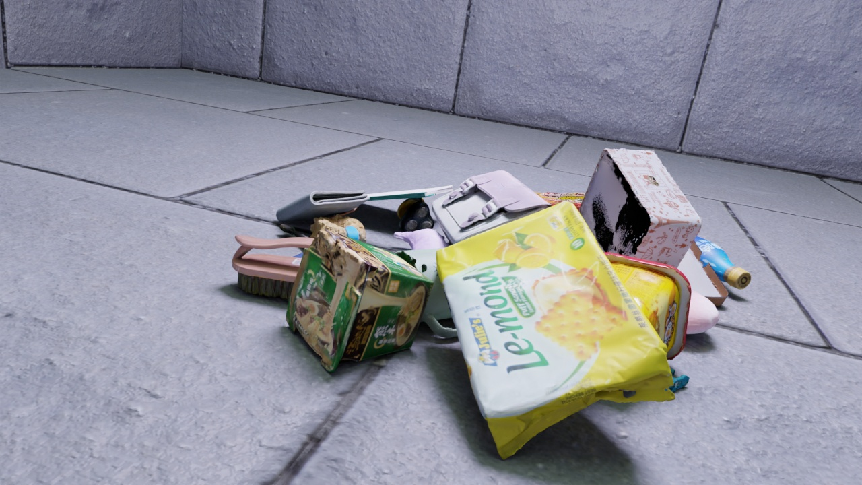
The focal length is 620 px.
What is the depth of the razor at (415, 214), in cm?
108.6
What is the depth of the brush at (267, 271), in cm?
72.3
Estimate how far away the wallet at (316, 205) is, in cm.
96.8
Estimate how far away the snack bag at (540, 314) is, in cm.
57.8
